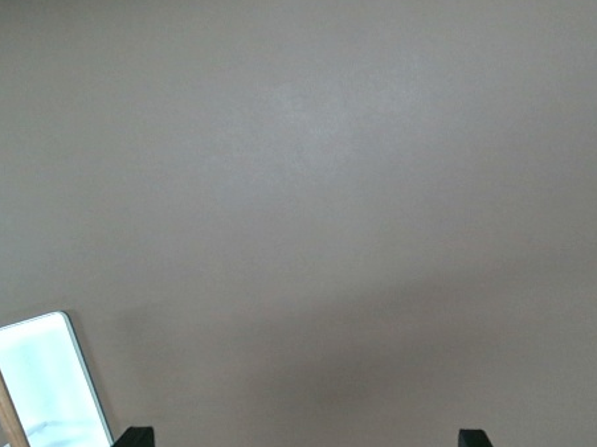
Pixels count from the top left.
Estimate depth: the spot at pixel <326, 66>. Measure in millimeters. Roughly 546 millimeters
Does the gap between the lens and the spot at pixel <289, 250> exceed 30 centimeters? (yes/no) Yes
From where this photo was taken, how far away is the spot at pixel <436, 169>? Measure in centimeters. Roughly 54.0 centimeters
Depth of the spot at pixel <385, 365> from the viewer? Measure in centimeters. Roughly 55.7 centimeters
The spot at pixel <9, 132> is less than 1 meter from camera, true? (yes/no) Yes
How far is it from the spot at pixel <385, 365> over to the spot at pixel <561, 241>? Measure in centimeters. Roughly 23.4 centimeters
